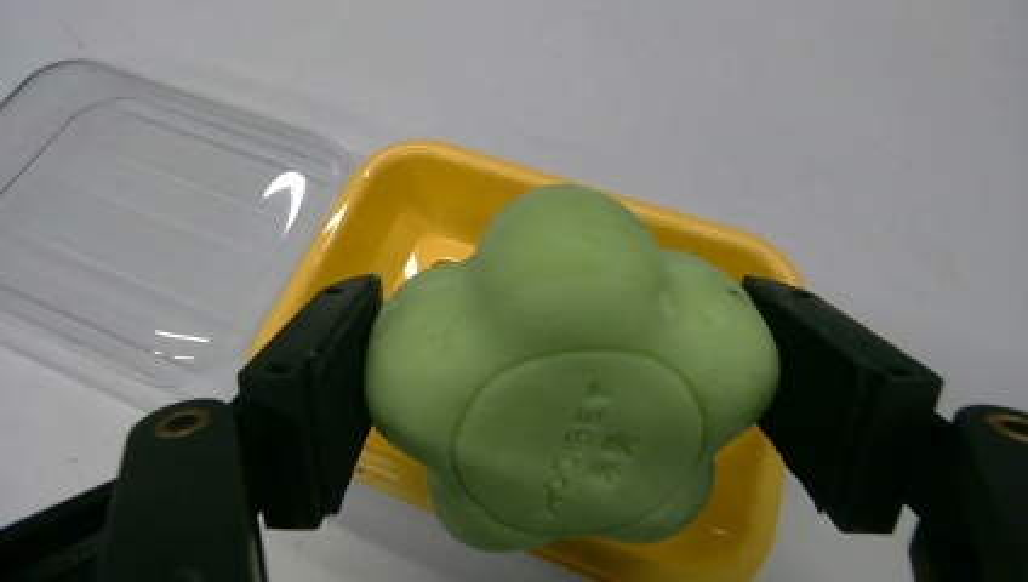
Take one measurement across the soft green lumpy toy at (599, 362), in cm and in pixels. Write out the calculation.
True size ≈ 5.4 cm
Edges: (432, 491), (716, 273)
Size in the image = √((716 - 432)² + (491 - 273)²) = 358 px
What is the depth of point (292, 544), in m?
0.145
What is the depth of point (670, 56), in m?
0.217
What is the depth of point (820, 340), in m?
0.077
